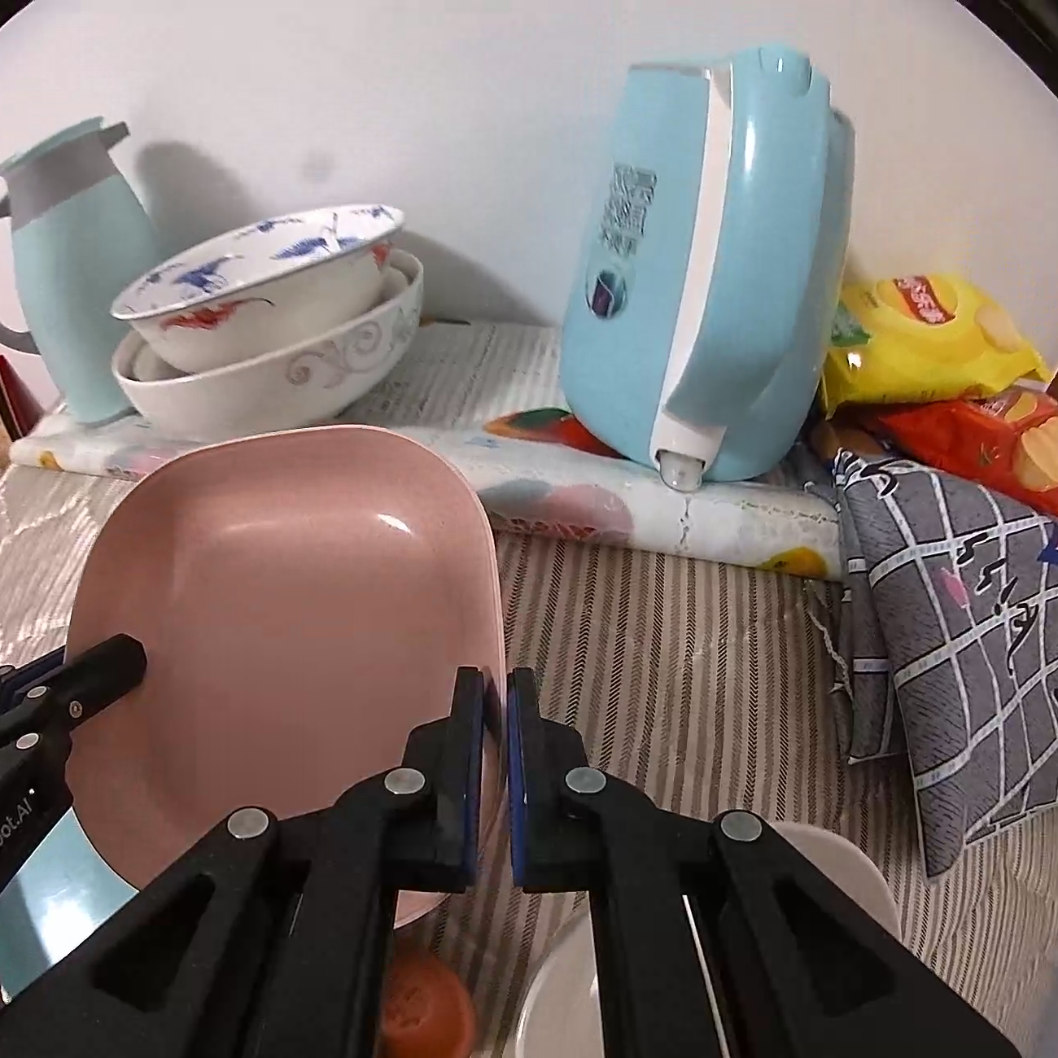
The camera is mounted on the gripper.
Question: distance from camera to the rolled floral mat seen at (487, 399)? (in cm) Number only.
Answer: 29.3

